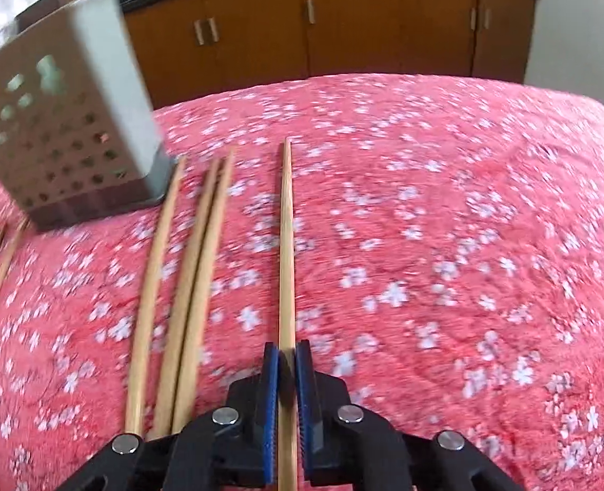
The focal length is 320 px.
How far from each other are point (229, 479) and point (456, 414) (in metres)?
0.088

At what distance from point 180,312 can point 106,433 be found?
0.068m

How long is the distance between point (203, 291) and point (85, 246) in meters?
0.103

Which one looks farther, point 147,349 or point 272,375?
point 147,349

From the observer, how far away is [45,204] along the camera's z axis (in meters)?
0.182

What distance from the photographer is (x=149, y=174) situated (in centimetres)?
18.7

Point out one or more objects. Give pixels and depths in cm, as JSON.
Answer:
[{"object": "single chopstick", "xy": [287, 244], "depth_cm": 16.1}]

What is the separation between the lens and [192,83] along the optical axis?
3.916 ft

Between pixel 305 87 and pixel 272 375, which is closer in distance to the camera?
pixel 272 375

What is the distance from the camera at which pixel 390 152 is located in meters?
0.213

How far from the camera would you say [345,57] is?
3.945 feet

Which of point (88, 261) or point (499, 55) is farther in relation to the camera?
point (499, 55)

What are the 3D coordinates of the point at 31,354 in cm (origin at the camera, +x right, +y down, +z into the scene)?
(-15.2, 5.8, 12.8)

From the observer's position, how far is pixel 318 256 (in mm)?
158

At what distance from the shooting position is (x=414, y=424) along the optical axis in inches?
4.02

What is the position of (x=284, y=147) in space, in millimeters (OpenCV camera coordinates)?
(-12, -69, 222)

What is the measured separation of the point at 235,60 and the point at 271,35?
180mm

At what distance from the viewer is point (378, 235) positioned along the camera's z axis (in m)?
0.163
